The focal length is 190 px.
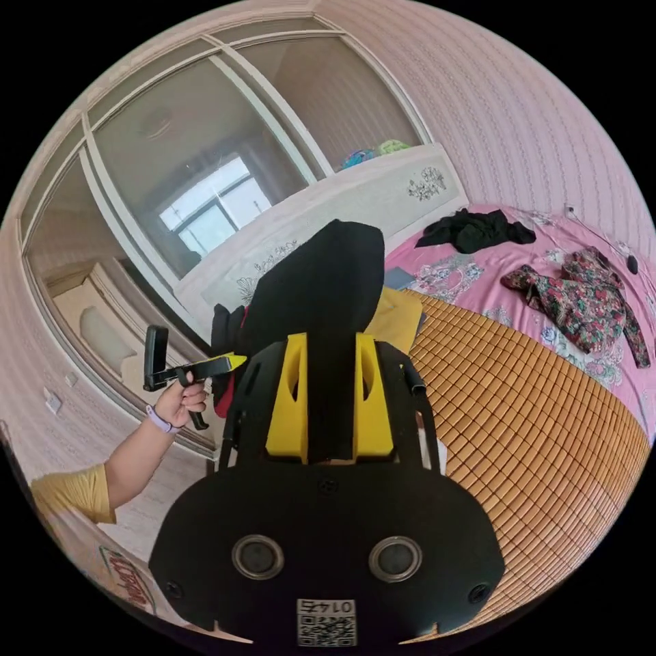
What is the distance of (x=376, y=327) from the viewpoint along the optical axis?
441mm
